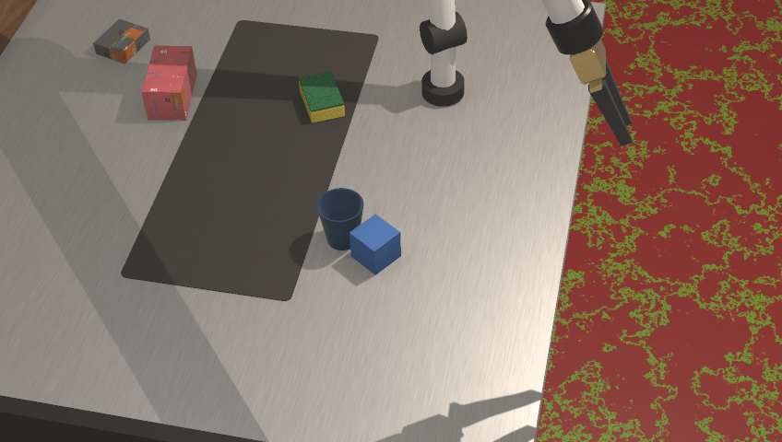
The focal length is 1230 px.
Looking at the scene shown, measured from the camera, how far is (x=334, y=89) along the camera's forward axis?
222.8 cm

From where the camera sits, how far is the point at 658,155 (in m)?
3.046

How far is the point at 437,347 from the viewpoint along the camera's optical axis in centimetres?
186.9

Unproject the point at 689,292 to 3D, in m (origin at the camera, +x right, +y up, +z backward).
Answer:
(0.666, -0.159, -2.746)

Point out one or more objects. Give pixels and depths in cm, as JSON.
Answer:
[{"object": "sponge", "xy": [321, 97], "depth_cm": 221.5}, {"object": "block", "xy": [375, 244], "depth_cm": 193.8}]

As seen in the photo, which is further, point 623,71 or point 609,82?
point 623,71

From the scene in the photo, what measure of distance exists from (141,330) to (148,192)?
299mm

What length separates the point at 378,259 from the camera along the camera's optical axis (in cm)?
195.0

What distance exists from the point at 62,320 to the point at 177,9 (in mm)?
793

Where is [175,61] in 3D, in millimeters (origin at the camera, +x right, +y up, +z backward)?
(-392, 291, -2241)

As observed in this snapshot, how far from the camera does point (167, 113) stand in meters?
2.222

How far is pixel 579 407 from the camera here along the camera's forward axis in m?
2.545

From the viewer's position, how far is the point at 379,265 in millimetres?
1963

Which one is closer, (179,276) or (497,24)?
(179,276)

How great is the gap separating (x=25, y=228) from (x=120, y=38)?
47.8 cm

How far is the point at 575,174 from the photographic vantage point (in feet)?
6.934

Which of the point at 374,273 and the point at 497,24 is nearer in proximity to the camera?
the point at 374,273

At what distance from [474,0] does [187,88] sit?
61.1 cm
